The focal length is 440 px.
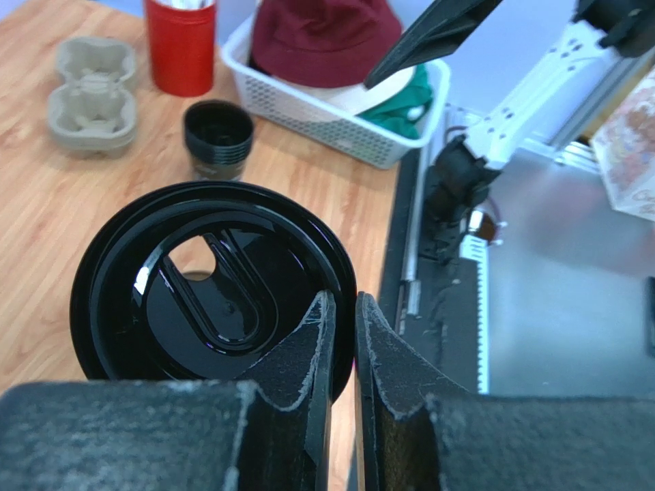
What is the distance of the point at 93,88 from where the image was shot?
2.072 ft

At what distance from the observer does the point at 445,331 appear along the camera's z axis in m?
0.611

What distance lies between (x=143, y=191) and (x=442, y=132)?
544 mm

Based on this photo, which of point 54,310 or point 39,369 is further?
point 54,310

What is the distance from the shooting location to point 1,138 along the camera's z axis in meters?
0.626

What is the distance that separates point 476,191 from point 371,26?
0.282 metres

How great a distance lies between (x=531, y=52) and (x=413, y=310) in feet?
1.780

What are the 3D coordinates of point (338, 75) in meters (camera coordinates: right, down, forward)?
(0.016, -0.251, 0.656)

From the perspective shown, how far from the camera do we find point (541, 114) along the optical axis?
0.556 meters

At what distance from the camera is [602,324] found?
2.250 ft

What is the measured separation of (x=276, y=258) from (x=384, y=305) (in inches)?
19.37

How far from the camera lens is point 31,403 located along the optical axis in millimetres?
34

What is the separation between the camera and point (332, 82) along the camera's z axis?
659 mm

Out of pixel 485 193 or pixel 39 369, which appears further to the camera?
pixel 485 193

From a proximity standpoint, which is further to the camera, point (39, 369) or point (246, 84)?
point (246, 84)

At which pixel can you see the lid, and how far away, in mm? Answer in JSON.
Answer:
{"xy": [212, 296], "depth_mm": 153}

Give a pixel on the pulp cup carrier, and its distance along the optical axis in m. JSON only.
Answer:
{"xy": [92, 92], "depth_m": 0.629}

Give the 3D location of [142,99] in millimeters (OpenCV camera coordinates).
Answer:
(-299, -237, 729)

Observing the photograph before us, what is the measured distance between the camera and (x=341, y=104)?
671 millimetres
